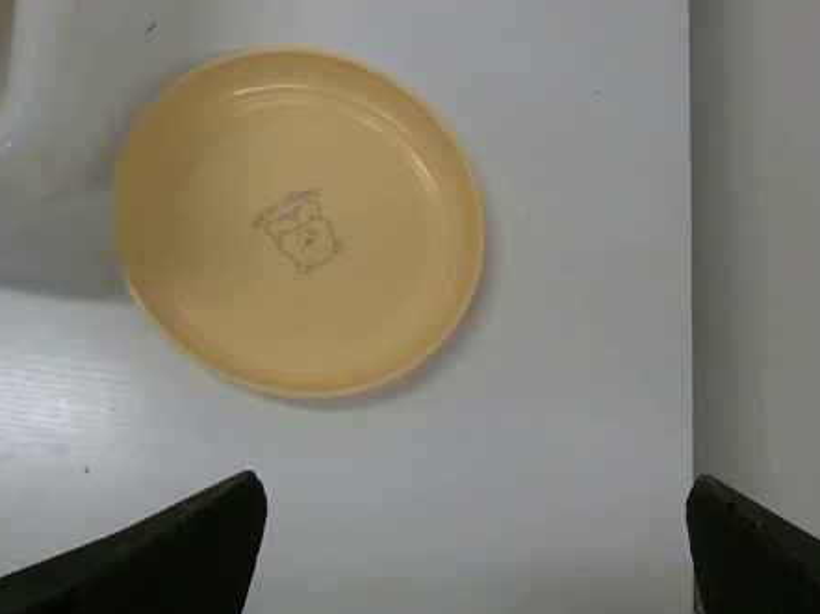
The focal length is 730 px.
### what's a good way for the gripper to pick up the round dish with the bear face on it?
pinch it by the rim, gently

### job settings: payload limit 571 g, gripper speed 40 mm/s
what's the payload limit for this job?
571 g

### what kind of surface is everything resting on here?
it's a flat white surface, like a tabletop, with a few dark specks on it.

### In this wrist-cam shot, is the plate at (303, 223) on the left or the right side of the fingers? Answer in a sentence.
The answer is left.

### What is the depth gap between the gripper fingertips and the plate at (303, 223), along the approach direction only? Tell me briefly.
About 25.9 cm.

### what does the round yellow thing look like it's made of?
it seems to be a smooth, slightly shiny material, probably plastic or glazed ceramic.

